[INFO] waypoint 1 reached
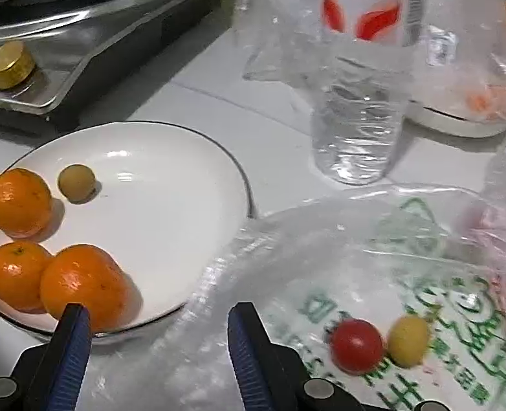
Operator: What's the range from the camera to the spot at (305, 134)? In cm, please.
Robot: Approx. 33.3 centimeters.
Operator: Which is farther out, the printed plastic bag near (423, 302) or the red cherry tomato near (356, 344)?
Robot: The printed plastic bag.
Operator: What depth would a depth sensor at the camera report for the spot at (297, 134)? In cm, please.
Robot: Approx. 33.3 centimeters.
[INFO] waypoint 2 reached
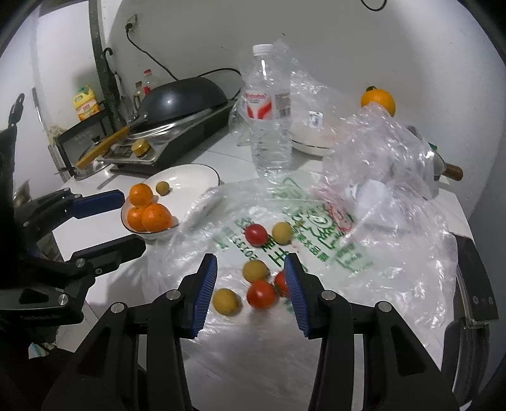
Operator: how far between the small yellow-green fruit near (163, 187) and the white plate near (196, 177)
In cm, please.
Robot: Approx. 6.5 centimeters.
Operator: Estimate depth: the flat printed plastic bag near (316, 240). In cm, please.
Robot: Approx. 22.8 centimeters.
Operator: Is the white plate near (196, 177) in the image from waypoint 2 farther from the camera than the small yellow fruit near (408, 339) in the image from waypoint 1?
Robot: Yes.
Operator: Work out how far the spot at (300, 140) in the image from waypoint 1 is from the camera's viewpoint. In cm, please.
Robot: Approx. 32.7 centimeters.
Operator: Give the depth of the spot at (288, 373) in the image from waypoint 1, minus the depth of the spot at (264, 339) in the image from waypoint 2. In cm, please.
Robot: -5.7 centimeters.
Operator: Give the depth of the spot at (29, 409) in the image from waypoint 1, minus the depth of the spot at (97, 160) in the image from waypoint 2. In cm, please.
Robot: -38.1 centimeters.
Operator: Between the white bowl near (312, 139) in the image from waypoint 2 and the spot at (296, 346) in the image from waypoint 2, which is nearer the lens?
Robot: The spot at (296, 346) in the image from waypoint 2.
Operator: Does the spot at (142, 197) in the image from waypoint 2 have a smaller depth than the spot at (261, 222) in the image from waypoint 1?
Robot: No.
